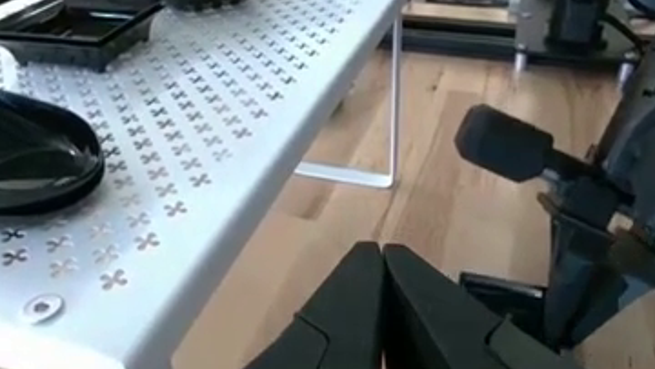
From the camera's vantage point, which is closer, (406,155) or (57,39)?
(57,39)

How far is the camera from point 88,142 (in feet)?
0.642

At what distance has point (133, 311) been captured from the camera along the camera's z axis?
0.483 ft

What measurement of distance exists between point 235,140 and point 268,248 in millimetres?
206

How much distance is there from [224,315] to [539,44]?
1.576ft

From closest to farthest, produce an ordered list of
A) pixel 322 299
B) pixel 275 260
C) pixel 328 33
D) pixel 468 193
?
pixel 322 299 < pixel 328 33 < pixel 275 260 < pixel 468 193

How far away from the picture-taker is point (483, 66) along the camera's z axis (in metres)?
0.668

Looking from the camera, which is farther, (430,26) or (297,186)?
(430,26)

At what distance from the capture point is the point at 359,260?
0.315 ft

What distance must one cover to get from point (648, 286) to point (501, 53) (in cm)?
43.7

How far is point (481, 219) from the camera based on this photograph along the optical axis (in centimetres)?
43.7

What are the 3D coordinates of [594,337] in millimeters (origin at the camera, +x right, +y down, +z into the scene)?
(155, 89, 341)

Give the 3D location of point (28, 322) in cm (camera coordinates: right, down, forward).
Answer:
(-7.3, 3.4, 14.5)

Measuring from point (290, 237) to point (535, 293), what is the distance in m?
0.175

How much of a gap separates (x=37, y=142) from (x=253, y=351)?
0.191 m

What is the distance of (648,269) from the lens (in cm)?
28.6

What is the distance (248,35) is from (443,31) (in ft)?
1.476

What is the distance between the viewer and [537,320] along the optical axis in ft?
1.056

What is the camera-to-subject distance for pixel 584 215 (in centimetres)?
28.8

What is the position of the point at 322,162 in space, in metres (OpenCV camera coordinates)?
(-0.004, -0.019, 0.508)

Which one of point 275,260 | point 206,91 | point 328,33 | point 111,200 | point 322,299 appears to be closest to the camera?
point 322,299

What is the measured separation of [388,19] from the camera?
0.352 m

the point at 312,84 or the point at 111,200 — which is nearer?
the point at 111,200
